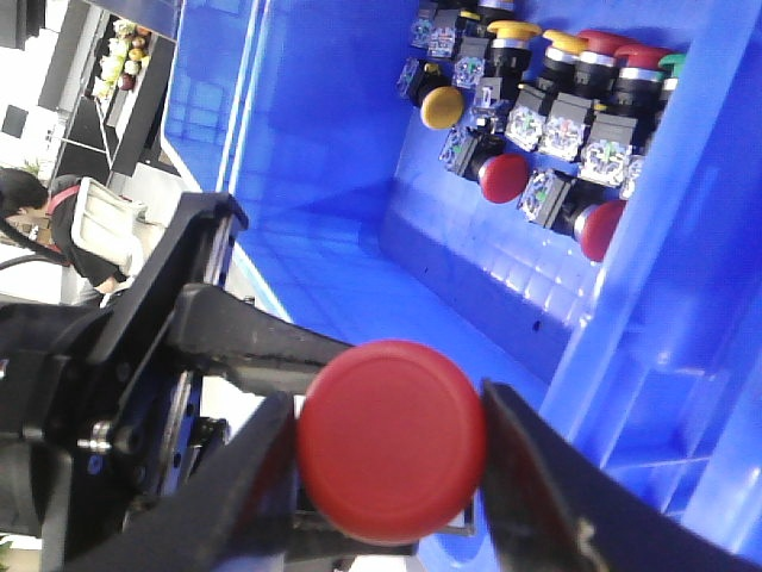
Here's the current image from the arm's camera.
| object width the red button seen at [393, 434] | 3.2 centimetres |
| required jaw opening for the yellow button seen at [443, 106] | 3.3 centimetres |
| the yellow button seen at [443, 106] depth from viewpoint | 46.4 centimetres |
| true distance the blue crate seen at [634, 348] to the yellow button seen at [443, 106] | 32.9 centimetres |
